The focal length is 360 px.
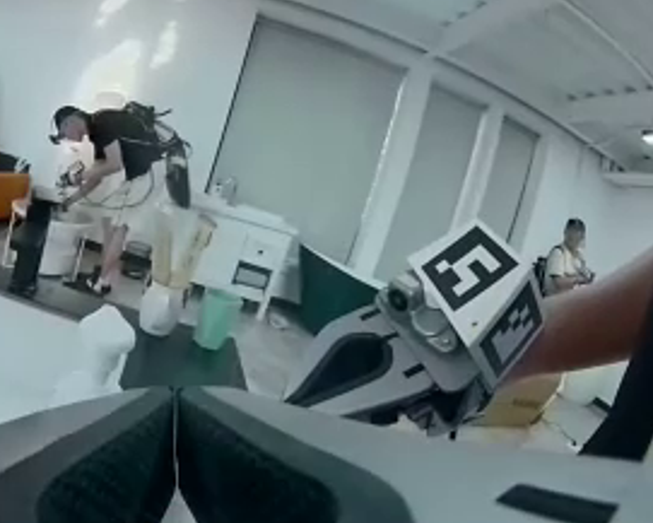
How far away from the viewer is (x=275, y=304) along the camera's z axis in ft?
11.058

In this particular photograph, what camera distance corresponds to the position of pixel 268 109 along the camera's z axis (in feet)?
10.413

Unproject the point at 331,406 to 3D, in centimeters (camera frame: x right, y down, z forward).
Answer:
(0.7, 10.0, 26.1)

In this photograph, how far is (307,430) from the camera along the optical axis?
91 millimetres

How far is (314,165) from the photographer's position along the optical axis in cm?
344.7

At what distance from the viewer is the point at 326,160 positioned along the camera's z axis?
11.400 feet

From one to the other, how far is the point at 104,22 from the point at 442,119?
135.12 inches

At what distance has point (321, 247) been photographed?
12.056 ft

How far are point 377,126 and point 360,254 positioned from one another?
1234 mm

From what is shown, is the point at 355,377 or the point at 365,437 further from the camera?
the point at 355,377

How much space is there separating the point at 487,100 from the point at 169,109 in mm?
3281

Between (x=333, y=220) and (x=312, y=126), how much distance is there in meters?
0.916

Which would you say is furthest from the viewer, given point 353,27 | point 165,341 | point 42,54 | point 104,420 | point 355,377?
point 353,27

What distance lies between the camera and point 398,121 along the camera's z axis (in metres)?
3.570

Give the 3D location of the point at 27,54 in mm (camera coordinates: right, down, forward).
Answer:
(-2563, -1928, 2189)

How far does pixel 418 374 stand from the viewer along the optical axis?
0.266 m

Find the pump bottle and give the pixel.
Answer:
[104, 350]

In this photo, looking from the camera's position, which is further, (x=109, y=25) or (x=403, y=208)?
(x=403, y=208)
